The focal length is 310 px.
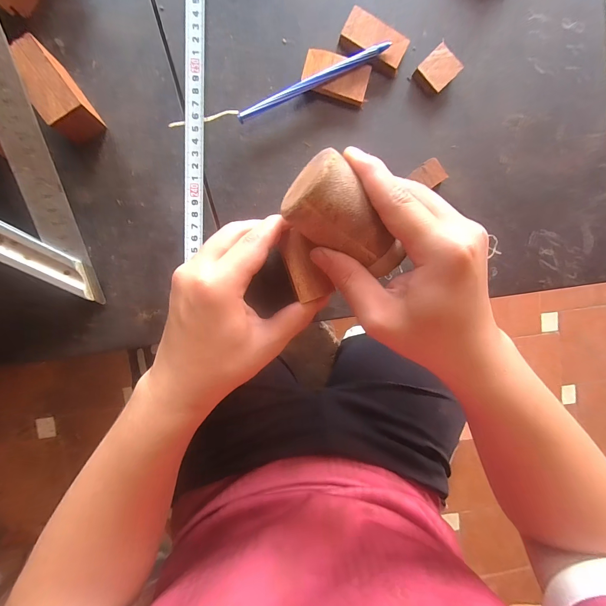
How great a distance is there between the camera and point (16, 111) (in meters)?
0.211

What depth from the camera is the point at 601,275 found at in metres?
0.298

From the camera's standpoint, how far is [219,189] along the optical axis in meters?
0.261

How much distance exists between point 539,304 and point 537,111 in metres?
1.206

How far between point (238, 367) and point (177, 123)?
208mm

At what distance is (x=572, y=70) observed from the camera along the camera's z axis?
11.05 inches

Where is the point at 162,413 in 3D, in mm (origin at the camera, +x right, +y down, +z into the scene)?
(-89, 70, 196)

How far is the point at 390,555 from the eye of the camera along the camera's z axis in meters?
0.262

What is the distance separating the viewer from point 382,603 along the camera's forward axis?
0.703 feet

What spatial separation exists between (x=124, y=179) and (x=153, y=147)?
3.6 centimetres

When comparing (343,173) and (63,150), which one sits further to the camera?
(63,150)

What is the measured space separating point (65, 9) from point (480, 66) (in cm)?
34.8

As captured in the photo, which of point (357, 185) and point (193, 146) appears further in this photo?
point (193, 146)

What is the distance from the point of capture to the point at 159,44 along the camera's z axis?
0.249 m

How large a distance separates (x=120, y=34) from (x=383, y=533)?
489mm

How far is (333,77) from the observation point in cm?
25.3

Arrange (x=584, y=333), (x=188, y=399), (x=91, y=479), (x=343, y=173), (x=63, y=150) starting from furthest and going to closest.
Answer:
(x=584, y=333)
(x=63, y=150)
(x=91, y=479)
(x=188, y=399)
(x=343, y=173)

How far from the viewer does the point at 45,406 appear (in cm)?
110.5

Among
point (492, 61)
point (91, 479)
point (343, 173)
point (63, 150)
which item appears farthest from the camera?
point (492, 61)

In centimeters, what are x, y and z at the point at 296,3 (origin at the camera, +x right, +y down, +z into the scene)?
(-0.6, -24.9, 25.6)

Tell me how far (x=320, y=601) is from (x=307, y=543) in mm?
51

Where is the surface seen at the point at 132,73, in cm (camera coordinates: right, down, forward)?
(-13.7, -18.5, 24.8)

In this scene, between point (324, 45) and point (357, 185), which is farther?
point (324, 45)
